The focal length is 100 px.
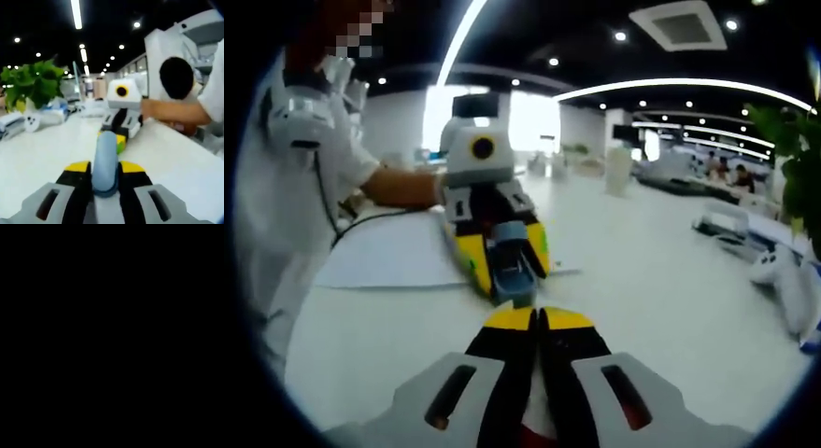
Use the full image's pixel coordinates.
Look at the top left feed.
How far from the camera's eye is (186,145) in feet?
0.533

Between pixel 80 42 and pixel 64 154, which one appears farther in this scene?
pixel 80 42

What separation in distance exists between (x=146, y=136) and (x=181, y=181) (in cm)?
14.6

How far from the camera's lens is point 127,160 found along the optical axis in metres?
0.143

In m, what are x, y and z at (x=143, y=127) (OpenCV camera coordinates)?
(0.093, 0.044, 0.282)

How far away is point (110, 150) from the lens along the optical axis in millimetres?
89

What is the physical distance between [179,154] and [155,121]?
7.92 inches

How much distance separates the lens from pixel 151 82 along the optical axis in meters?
2.683

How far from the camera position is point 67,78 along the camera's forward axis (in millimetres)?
5975

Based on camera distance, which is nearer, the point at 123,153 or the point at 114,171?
the point at 114,171

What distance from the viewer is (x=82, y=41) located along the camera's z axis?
288.1cm

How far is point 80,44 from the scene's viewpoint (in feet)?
9.713

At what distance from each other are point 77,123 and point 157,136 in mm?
252

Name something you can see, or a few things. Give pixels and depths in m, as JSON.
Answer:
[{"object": "blue punch", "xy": [105, 161], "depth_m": 0.080}]

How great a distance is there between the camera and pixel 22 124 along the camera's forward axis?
0.968 ft

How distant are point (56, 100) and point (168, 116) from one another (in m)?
0.406

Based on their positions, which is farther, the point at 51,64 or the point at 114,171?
the point at 51,64

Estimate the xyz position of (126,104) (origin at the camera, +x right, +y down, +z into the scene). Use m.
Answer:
(0.032, -0.017, 0.221)
